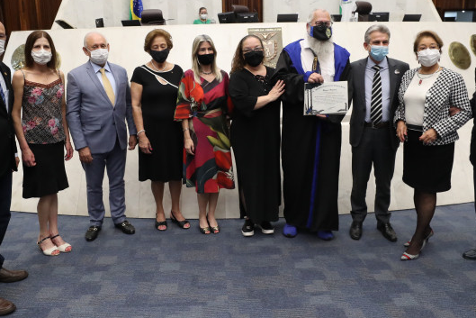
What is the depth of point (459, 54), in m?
5.500
